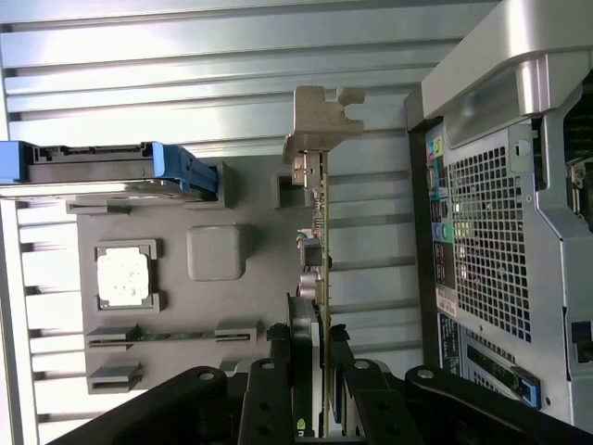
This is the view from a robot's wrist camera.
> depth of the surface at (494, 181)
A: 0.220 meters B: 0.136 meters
A
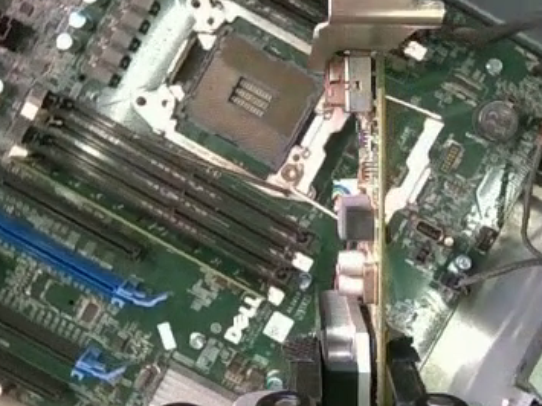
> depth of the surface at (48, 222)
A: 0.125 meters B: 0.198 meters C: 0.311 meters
C
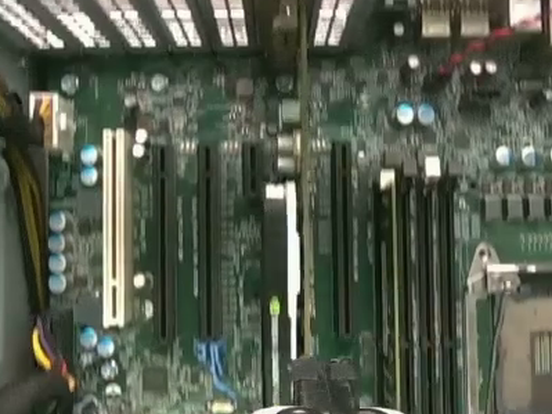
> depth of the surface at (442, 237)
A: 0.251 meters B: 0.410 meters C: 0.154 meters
A
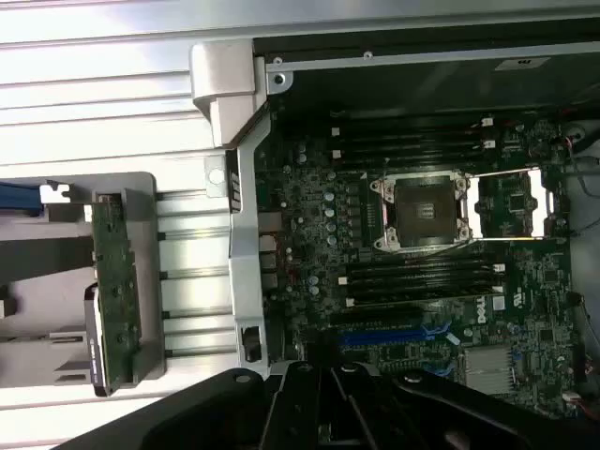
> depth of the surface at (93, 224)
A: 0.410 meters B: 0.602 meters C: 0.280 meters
C
